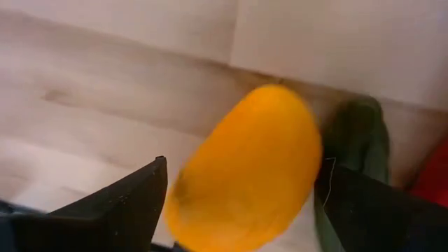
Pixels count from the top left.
[request] fingertips to the lemon at (244,171) under 0.011 m?
[reply] No
